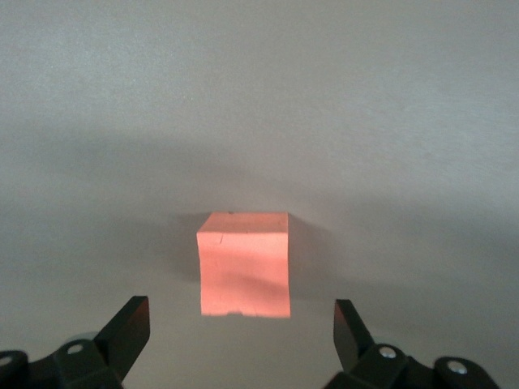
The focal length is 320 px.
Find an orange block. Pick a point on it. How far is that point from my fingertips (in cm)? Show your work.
Where the fingertips would meet: pixel (242, 316), depth ~ 16.4 cm
Orange block: pixel (242, 246), depth ~ 20.5 cm
Forward = object depth - fingertip depth = 20.5 - 16.4 = 4.1 cm
Right of the fingertips ~ -0.3 cm
Down from the fingertips ~ -3.1 cm
Distance = sqrt(forward**2 + right**2 + down**2) = sqrt(4.1**2 + (-0.3)**2 + (-3.1)**2) = 5.1 cm
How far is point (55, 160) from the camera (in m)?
0.261
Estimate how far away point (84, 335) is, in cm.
28.8
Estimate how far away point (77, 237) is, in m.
0.272
